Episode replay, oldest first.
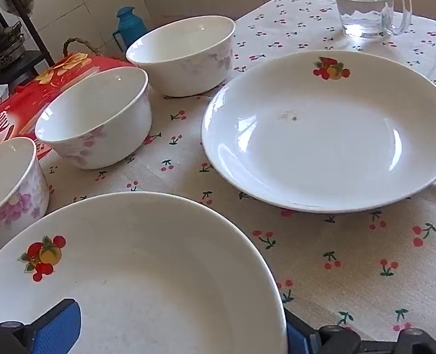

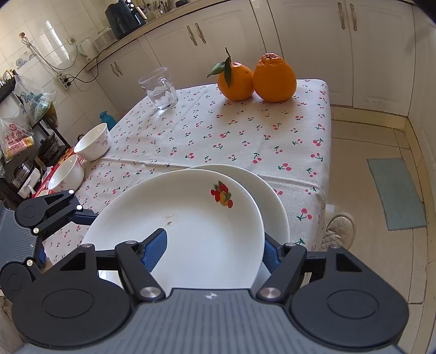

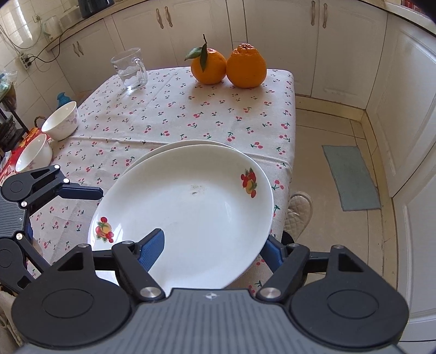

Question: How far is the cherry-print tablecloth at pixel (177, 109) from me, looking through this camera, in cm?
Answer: 35.8

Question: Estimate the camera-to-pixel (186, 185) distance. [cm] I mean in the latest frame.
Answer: 20.2

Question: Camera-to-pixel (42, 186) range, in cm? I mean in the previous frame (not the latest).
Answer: 61.8

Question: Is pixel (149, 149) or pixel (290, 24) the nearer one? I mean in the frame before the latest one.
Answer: pixel (149, 149)

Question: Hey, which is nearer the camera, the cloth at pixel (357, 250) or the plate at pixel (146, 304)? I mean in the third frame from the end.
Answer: plate

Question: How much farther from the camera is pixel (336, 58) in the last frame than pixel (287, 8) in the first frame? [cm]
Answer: 27.7

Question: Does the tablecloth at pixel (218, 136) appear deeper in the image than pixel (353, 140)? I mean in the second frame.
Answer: No

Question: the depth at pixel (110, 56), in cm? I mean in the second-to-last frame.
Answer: 124.8

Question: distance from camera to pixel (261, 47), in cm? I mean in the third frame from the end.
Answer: 40.1

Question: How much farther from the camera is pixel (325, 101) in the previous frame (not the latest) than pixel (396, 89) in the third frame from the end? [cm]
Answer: 4.0

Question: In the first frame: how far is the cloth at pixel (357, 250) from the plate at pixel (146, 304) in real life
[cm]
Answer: 12.1

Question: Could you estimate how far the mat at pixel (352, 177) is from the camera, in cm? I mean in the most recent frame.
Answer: 80.7

